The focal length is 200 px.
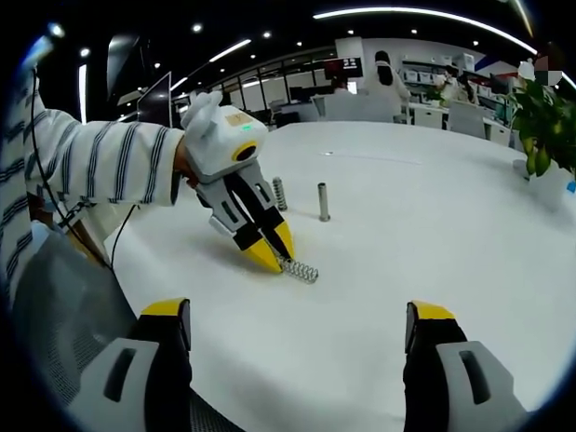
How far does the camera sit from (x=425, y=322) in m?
0.07

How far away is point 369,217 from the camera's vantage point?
10.93 inches

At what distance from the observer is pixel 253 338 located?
0.16 meters

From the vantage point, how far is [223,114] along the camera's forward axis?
0.15 meters

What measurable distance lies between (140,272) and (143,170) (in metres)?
0.19

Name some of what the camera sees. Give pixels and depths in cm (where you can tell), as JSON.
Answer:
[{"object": "potted plant", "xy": [544, 131]}, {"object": "striped sleeve", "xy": [100, 168]}, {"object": "metal pin", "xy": [323, 202], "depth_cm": 27.5}, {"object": "spring", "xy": [301, 269], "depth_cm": 21.6}]

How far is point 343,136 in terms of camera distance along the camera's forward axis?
704 millimetres

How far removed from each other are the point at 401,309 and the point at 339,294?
6.7 centimetres

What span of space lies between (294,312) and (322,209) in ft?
0.50

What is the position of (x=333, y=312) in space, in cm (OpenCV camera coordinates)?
(4.4, 9.3, 17.1)

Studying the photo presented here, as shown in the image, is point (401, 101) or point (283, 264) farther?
point (401, 101)

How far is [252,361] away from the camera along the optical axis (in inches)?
5.52

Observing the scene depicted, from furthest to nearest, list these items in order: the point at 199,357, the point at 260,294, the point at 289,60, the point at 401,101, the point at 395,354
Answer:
the point at 289,60 → the point at 401,101 → the point at 260,294 → the point at 199,357 → the point at 395,354

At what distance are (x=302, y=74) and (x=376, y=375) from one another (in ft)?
19.71

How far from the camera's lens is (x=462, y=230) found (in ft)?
0.68

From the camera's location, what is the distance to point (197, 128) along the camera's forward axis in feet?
0.47

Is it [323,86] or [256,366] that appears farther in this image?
[323,86]

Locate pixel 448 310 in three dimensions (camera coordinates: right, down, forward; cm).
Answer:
(16.0, 9.5, 13.0)
